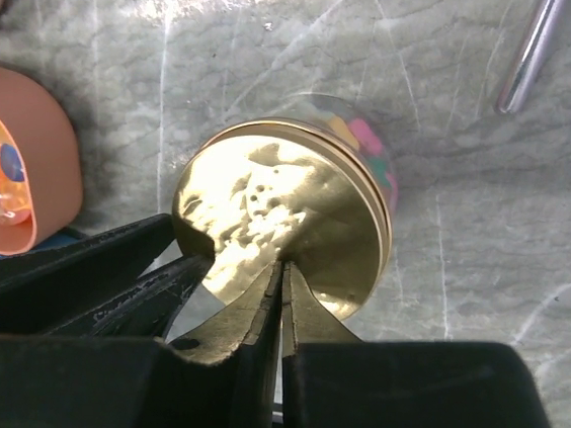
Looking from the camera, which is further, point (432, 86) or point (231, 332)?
point (432, 86)

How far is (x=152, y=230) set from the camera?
0.161 metres

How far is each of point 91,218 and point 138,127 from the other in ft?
0.268

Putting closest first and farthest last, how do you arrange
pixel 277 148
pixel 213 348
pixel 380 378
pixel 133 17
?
pixel 380 378, pixel 213 348, pixel 277 148, pixel 133 17

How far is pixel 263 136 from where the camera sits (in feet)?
0.442

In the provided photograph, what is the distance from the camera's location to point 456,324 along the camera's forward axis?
0.709 ft

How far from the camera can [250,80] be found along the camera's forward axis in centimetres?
19.1

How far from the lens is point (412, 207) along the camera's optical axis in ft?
0.637

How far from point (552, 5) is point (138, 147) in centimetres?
20.0

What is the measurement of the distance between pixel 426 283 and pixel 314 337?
0.149 meters

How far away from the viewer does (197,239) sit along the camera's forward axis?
0.158 m

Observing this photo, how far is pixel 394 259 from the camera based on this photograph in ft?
0.690

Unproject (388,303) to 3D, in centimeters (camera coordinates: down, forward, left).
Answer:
(5.1, 22.4, -5.9)

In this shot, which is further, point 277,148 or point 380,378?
point 277,148

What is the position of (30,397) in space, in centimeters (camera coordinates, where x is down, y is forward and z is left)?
(1.5, 3.3, 2.1)

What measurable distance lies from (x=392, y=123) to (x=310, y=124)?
0.053m

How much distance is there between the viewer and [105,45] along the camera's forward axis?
0.206 metres

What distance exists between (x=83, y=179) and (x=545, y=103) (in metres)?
0.252

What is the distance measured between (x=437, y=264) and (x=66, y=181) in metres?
0.211

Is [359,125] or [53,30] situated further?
[53,30]

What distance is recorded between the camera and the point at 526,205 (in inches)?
6.96

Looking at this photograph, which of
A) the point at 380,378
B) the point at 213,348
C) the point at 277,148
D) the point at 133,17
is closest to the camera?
the point at 380,378

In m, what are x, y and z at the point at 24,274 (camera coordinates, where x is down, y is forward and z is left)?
(0.020, 0.133, 0.086)
